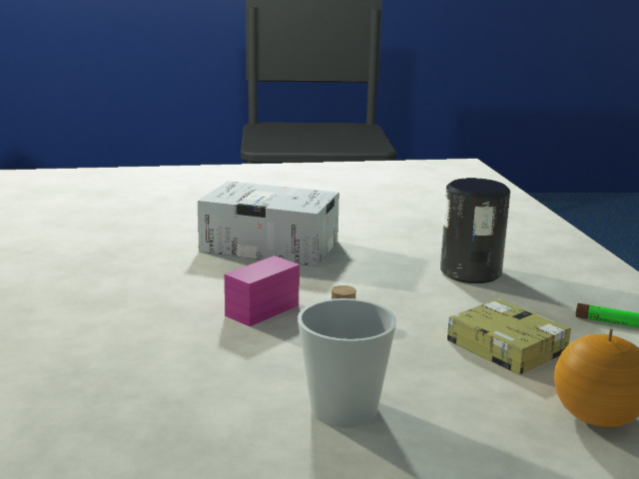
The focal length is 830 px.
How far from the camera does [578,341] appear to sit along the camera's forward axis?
687 millimetres

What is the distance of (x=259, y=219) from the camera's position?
1.01 m

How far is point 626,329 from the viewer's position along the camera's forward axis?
2.835 feet

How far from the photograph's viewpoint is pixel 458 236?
0.96 metres

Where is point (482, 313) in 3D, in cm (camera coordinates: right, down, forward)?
(16.3, 7.4, 83.0)

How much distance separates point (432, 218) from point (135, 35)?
241.5 cm

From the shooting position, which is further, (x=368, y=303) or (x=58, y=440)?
(x=368, y=303)

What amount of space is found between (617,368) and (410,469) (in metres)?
0.18

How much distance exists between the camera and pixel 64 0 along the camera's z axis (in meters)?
3.25

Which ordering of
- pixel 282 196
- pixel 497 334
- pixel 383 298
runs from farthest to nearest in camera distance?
pixel 282 196 > pixel 383 298 > pixel 497 334

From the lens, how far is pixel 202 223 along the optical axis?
1.04 meters

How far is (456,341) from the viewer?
0.82 meters

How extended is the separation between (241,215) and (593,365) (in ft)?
1.63

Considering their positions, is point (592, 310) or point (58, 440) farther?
point (592, 310)

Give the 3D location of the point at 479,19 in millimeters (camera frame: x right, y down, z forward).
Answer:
(649, -891, 3371)

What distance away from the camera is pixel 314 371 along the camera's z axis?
668 millimetres

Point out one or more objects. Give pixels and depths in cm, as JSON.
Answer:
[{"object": "can", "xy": [474, 230], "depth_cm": 94.8}, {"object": "box", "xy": [508, 335], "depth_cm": 78.5}]

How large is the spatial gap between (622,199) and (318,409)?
10.432 feet
